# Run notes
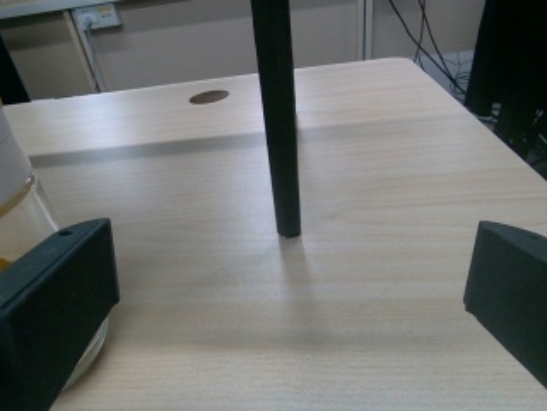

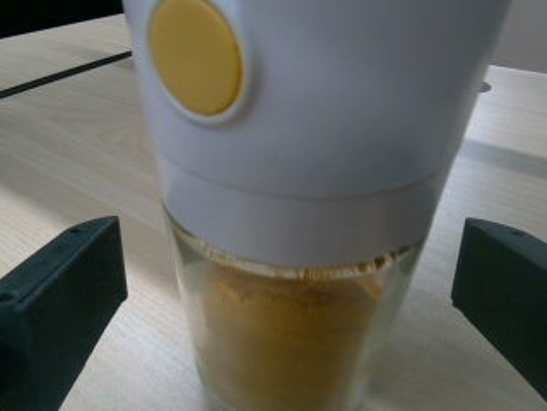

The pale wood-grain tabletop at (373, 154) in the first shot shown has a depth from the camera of 0.241 m.
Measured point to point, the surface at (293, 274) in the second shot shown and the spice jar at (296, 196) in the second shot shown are 0.023 m apart.
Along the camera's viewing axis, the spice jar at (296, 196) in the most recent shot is 0.079 m out.
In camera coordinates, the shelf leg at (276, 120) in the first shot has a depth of 0.138 m.
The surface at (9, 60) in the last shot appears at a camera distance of 0.480 m.
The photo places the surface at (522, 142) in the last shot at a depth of 0.336 m.
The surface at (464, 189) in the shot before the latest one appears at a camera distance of 0.199 m.
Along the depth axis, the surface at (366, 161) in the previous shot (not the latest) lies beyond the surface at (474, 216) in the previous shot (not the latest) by 0.055 m.
